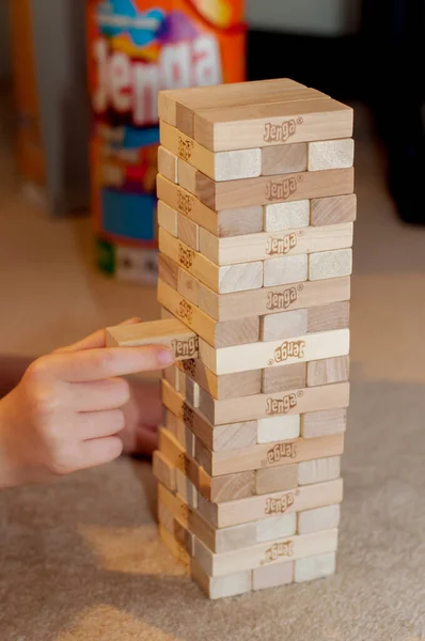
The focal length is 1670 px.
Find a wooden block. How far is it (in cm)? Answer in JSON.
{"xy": [274, 188], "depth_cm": 84.4}
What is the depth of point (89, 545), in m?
0.975
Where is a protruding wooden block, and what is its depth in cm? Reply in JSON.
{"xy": [156, 337], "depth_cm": 87.9}
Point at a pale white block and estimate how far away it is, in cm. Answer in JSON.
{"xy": [331, 154], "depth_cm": 85.1}
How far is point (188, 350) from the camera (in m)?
0.884
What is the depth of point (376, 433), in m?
1.112
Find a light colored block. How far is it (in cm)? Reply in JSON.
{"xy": [284, 325], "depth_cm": 87.1}
